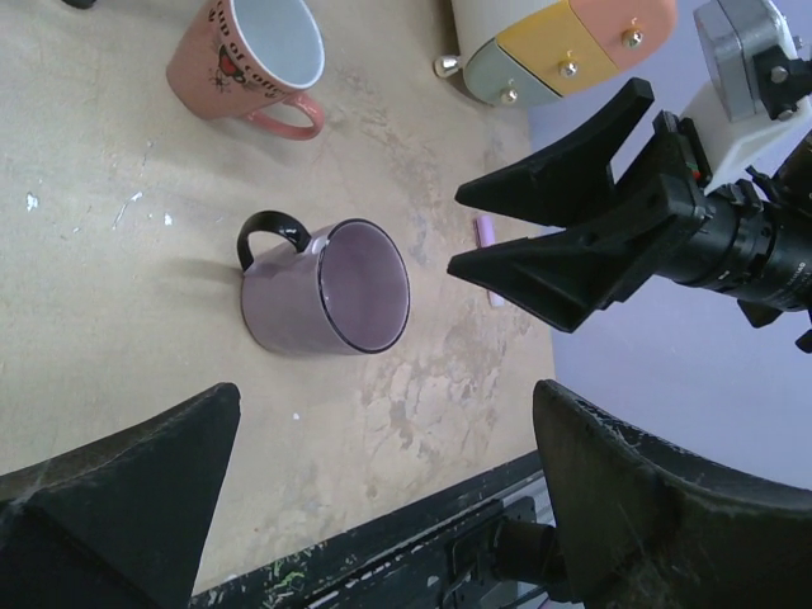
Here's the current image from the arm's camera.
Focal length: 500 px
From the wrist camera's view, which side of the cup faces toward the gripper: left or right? Right.
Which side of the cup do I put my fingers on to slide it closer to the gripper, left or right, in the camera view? Left.
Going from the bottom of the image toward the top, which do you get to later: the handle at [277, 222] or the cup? The cup.
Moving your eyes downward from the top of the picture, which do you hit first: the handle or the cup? The cup.
